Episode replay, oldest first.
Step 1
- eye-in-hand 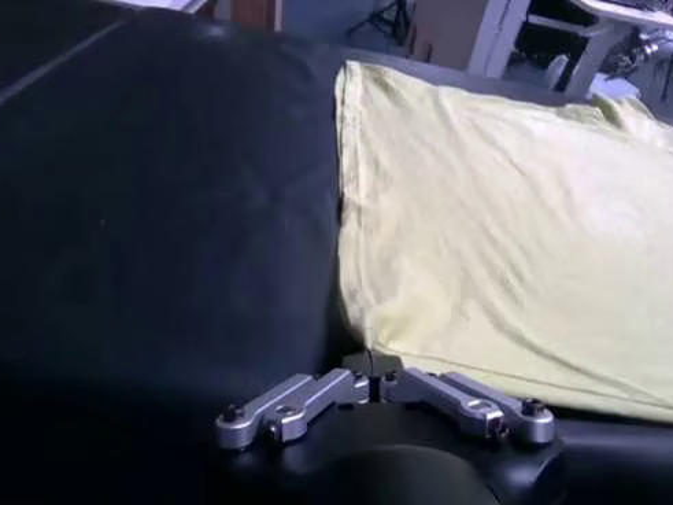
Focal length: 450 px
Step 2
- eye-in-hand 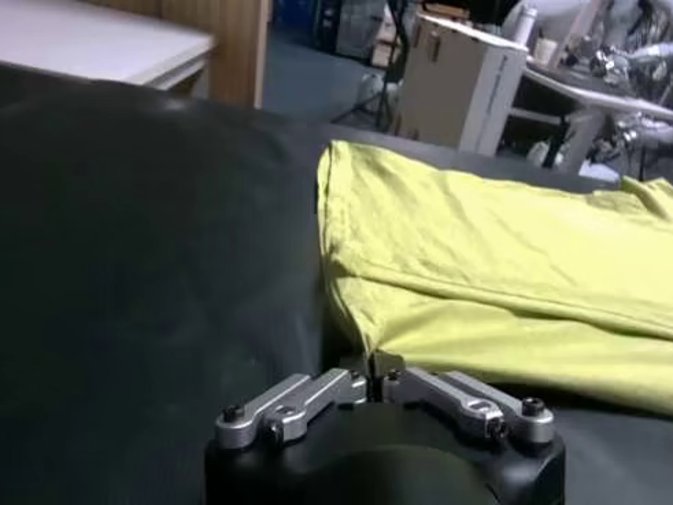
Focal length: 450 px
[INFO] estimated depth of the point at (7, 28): 70.5 cm
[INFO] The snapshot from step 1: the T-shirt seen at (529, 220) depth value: 41.3 cm
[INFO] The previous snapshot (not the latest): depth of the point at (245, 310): 28.7 cm
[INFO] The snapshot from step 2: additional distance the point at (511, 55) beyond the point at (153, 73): 40.0 cm
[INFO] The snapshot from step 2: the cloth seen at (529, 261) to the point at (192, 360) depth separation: 13.6 cm
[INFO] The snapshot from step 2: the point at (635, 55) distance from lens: 241.6 cm
